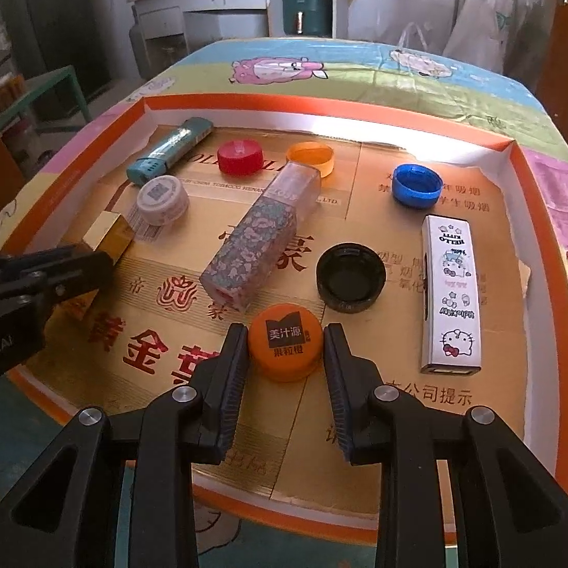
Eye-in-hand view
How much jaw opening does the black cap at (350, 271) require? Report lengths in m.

0.030 metres.

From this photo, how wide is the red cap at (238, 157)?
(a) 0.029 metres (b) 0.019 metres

(a) 0.029 metres

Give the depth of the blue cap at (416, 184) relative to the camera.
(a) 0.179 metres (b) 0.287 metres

(a) 0.179 metres

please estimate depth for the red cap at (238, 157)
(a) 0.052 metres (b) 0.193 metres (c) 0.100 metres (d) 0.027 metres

(b) 0.193 metres

